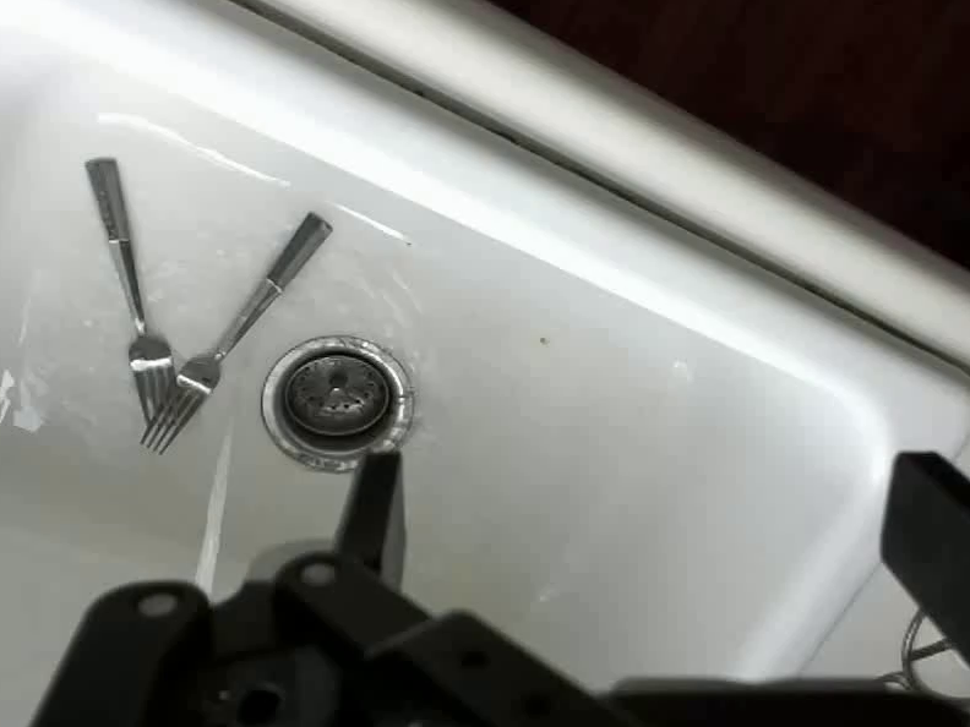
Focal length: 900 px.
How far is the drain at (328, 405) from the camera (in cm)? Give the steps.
Physical span ≈ 11.3 cm
Edges: (267, 430), (405, 375)
Span in the image = sqrt((405 - 267)^2 + (430 - 375)^2) = 149 px
Depth = focal length * physical span / span in the image = 900 * 11.3 / 149 = 68.3 cm
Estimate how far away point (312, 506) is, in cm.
71.0
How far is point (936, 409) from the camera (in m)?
0.507
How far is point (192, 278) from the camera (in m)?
0.623
